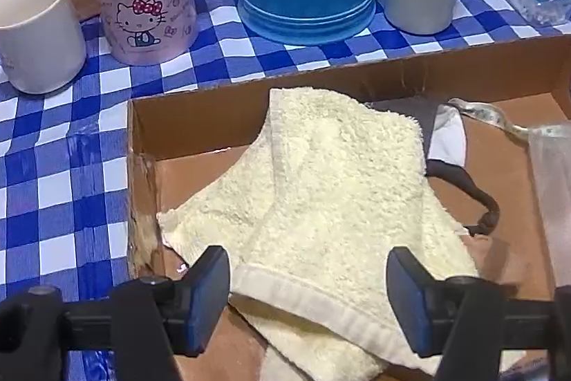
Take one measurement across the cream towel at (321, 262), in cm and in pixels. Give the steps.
True span ≈ 12.8 cm
Edges: (258, 330), (422, 156)
Apparent span = √((422 - 258)² + (330 - 156)²) = 239 px
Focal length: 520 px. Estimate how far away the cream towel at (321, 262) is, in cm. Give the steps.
Distance from the camera = focal length · true span / apparent span = 520 · 12.8 / 239 = 27.8 cm
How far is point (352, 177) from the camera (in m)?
0.271
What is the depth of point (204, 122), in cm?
34.1
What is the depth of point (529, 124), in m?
0.385
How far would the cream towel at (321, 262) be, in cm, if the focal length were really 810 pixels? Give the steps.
Distance from the camera = focal length · true span / apparent span = 810 · 12.8 / 239 = 43.4 cm
